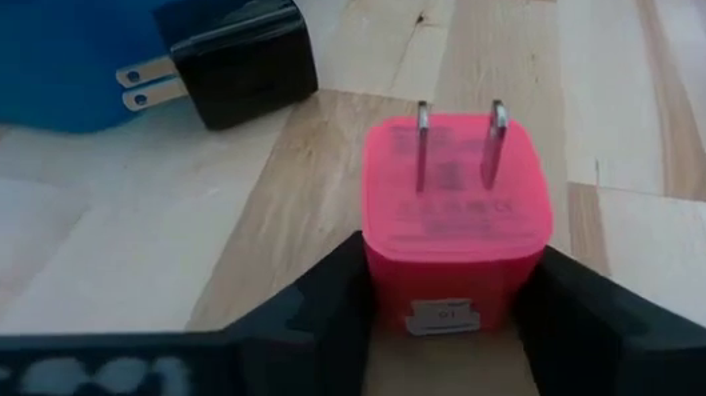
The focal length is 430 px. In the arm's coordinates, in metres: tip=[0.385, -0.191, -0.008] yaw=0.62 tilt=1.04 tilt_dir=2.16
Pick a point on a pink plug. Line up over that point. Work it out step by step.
Pink plug: at (454, 231)
Spot straight below the gripper: (448, 253)
Error right in the picture ≈ -0.004 m
Error up in the picture ≈ -0.014 m, after correcting for the viewing angle (in raw pixels, the point is above the landing spot)
Picture right, in the arm's axes = (cos(yaw), sin(yaw)) = (cos(0.62), sin(0.62)) = (0.814, 0.581)
Picture up, in the arm's axes = (-sin(yaw), cos(yaw)) = (-0.581, 0.814)
Move = error right * picture right + error up * picture up = -0.004 * (0.814, 0.581) + (-0.014) * (-0.581, 0.814) = (0.005, -0.014) m
New position = tip + move = (0.385, -0.191) + (0.005, -0.014) = (0.390, -0.205) m
Length of the move = sqrt(0.005^2 + (-0.014)^2) = 0.015 m
Already lined up (within 0.02 m)? 0.015 < 0.02, so yes
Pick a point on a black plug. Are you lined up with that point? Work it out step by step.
Black plug: at (231, 51)
Spot straight below the gripper: (448, 253)
Error right in the picture ≈ -0.061 m
Error up in the picture ≈ 0.050 m
Picture right, in the arm's axes = (cos(yaw), sin(yaw)) = (cos(0.62), sin(0.62)) = (0.814, 0.581)
Picture up, in the arm's axes = (-sin(yaw), cos(yaw)) = (-0.581, 0.814)
Move = error right * picture right + error up * picture up = -0.061 * (0.814, 0.581) + 0.050 * (-0.581, 0.814) = (-0.079, 0.005) m
New position = tip + move = (0.385, -0.191) + (-0.079, 0.005) = (0.306, -0.186) m
Length of the move = sqrt((-0.079)^2 + 0.005^2) = 0.079 m
Lined up (within 0.02 m)? 0.079 >= 0.02, so no
